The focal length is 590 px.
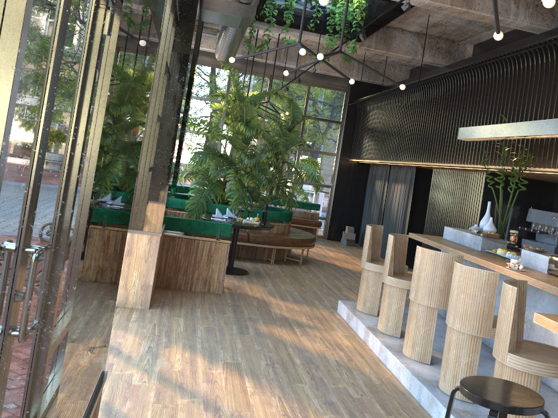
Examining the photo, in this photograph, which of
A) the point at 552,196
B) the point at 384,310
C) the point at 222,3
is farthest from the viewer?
the point at 552,196

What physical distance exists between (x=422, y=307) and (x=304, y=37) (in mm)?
6628

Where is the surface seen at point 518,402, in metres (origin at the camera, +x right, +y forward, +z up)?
(1.14, 2.81, -0.92)

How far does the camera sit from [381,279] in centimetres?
663

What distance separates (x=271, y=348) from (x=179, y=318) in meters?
1.10

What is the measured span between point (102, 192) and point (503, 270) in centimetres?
441

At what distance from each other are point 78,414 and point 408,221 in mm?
10517

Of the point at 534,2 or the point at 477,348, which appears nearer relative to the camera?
the point at 477,348

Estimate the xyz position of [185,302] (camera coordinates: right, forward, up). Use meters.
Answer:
(-1.01, 6.77, -1.02)

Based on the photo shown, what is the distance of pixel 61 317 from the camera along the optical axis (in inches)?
51.8

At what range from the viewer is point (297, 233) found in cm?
1085

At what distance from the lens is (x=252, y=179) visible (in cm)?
1153

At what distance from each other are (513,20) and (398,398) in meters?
5.19

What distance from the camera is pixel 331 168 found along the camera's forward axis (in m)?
14.8

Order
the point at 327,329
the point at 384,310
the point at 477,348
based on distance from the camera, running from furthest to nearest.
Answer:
the point at 327,329 → the point at 384,310 → the point at 477,348

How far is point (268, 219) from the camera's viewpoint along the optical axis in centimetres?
1036

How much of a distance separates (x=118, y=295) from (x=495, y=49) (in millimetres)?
6541

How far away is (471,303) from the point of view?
4289mm

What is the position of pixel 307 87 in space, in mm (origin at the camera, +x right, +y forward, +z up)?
(700, 14507, 2988)

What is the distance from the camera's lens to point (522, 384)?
3577 mm

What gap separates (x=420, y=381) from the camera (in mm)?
4660

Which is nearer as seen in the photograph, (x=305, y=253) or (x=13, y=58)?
(x=13, y=58)

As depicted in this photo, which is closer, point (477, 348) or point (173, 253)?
point (477, 348)
